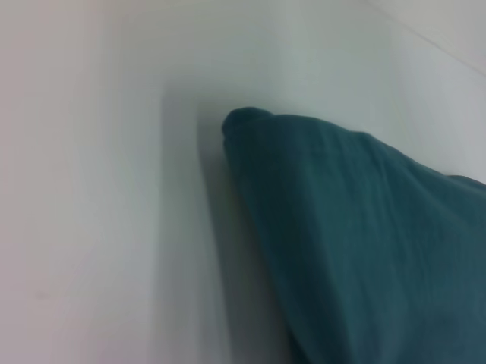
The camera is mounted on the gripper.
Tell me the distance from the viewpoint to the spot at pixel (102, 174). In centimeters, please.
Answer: Looks like 19 centimeters.
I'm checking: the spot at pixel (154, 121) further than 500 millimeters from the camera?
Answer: No
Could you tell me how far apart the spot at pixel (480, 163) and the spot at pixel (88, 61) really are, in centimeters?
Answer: Best guess: 36 centimeters.
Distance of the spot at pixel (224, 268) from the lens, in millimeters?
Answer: It's 213 millimeters away.
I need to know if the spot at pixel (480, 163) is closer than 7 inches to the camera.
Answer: No
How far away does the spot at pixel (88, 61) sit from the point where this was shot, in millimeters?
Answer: Around 201 millimeters.
